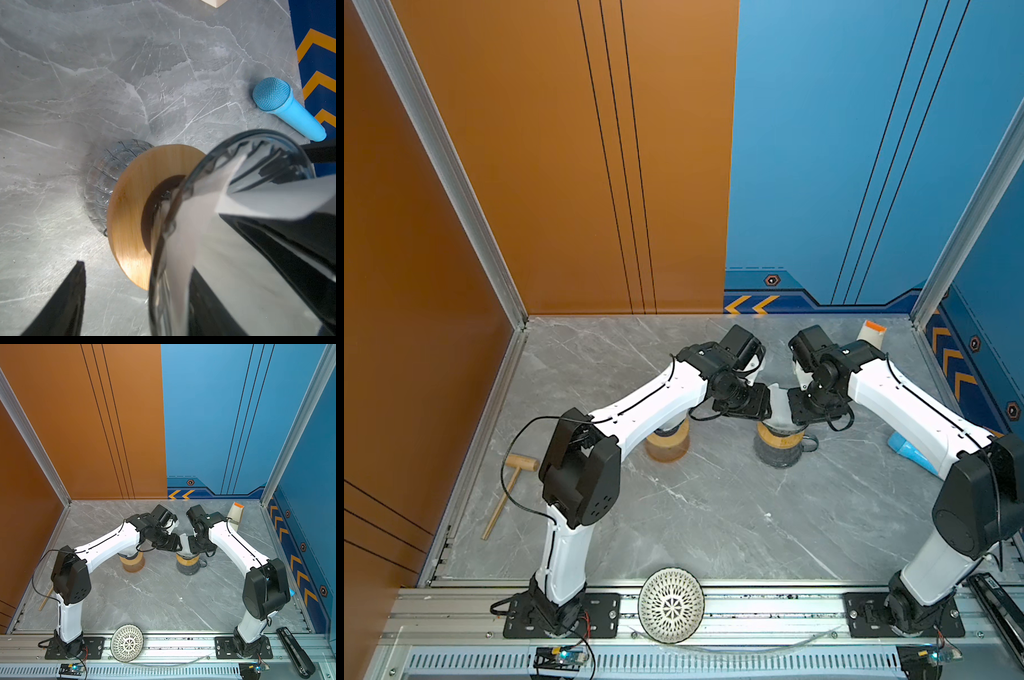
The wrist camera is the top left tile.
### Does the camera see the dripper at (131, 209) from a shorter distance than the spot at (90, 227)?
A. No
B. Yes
B

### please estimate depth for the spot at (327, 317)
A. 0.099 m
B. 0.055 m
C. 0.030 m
A

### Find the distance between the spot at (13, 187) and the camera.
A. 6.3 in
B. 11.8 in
A

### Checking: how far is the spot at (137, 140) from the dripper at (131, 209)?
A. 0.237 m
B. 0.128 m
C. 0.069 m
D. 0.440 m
B

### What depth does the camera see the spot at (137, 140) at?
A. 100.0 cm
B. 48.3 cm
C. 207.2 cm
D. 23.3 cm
D

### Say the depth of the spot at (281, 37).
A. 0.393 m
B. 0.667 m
A

